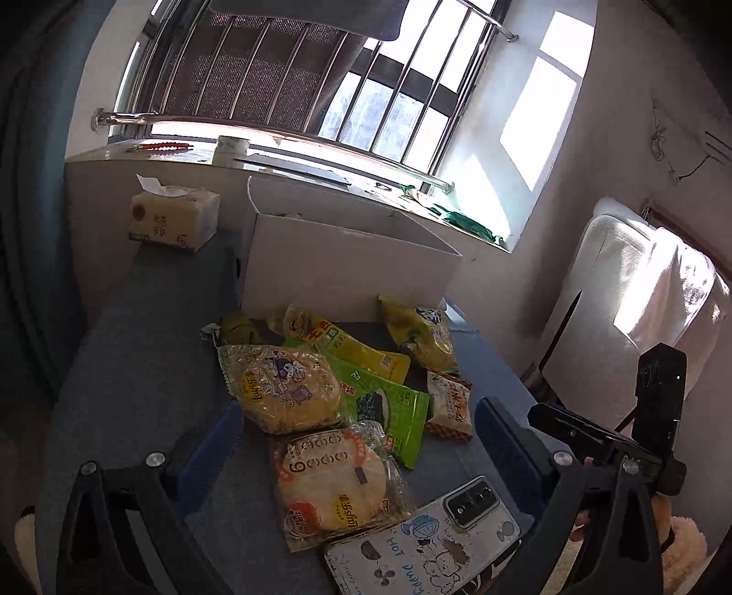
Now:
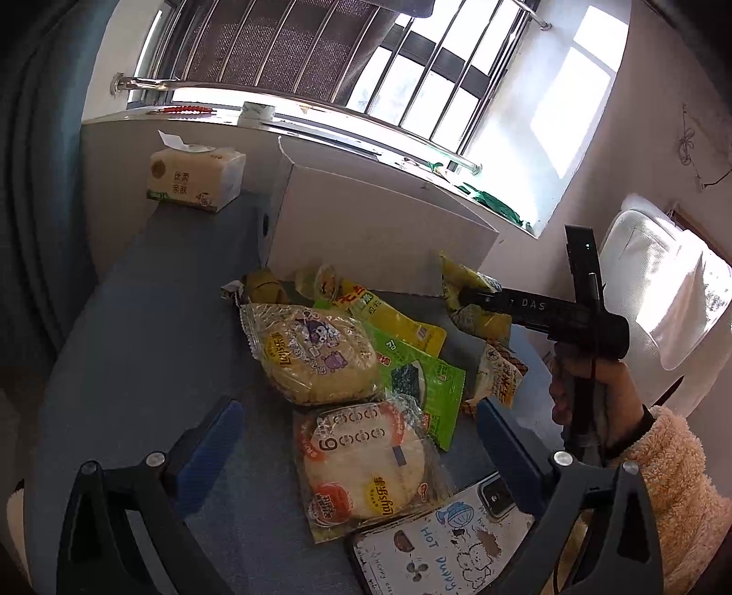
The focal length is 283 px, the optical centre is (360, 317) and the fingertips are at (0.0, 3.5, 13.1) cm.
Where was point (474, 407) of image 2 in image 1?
[438, 424]
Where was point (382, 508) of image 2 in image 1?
[347, 521]
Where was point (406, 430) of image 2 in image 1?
[367, 453]
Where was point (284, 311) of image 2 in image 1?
[256, 351]
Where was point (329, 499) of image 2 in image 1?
[300, 514]
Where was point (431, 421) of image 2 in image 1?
[395, 443]
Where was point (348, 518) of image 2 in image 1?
[318, 530]
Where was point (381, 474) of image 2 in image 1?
[345, 492]
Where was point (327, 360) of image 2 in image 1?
[294, 393]
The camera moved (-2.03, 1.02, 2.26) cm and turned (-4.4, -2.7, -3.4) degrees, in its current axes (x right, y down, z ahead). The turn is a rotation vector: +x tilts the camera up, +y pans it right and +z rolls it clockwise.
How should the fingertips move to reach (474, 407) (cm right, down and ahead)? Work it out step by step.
In image 1: (438, 424)
Lens distortion: too large to triangulate
Estimated depth ≈ 22.9 cm
Right of the camera ≈ 10.2 cm
Down from the camera ≈ 8.1 cm
Offset = (right, down, depth) − fingertips = (10.2, 8.1, 22.9) − (0.0, 3.5, 13.1) = (10.2, 4.6, 9.8) cm
Between the fingers? no
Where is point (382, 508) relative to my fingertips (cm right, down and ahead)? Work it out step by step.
In image 1: (347, 521)
Lens distortion: too large to triangulate
Estimated depth ≈ 12.8 cm
Right of the camera ≈ 1.2 cm
Down from the camera ≈ 10.4 cm
Offset = (right, down, depth) − fingertips = (1.2, 10.4, 12.8) − (0.0, 3.5, 13.1) = (1.2, 6.9, -0.3) cm
Between the fingers? no
